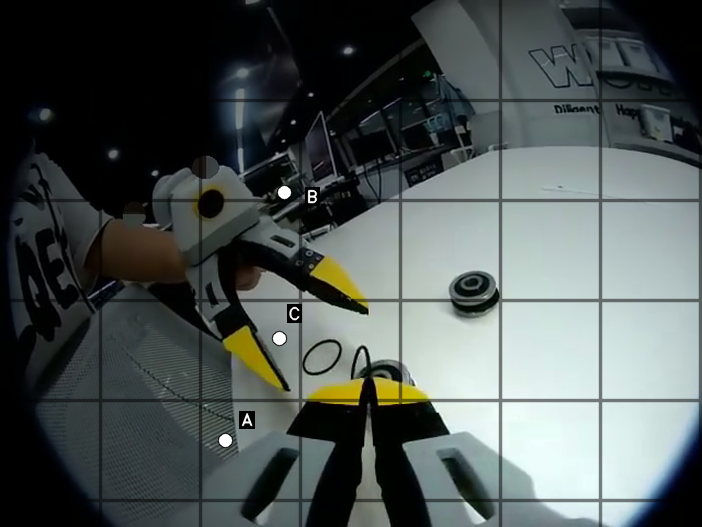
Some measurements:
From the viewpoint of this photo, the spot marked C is 26.6 centimeters away.
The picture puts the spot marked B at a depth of 373.3 centimeters.
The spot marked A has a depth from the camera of 15.9 centimeters.
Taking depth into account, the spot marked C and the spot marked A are 14.5 centimeters apart.
